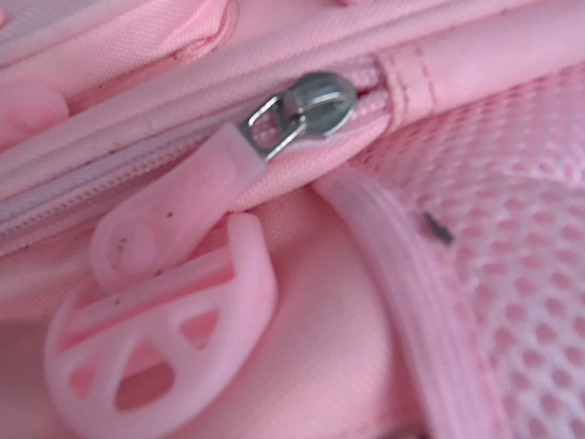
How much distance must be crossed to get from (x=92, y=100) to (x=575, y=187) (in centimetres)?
8.9

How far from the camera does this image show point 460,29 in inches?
2.69

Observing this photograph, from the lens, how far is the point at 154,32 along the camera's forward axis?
3.28 inches

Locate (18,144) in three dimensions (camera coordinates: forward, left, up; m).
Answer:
(0.081, 0.058, 0.015)

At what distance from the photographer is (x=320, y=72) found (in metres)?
0.066

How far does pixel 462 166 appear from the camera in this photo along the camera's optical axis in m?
0.064

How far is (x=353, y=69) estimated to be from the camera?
6.7cm

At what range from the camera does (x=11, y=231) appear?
0.078 m

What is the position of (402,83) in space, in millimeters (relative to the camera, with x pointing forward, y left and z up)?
(66, -16, 20)

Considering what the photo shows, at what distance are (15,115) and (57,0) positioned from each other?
0.098 feet

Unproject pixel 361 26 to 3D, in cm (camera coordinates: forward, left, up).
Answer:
(6.8, -1.1, 2.9)

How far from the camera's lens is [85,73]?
0.083 meters

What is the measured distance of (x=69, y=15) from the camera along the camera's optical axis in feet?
0.267

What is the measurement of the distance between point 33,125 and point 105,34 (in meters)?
0.023

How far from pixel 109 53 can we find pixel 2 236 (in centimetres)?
4.2

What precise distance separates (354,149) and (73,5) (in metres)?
0.069

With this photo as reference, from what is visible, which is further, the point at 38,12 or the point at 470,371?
the point at 38,12

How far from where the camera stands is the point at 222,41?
88mm
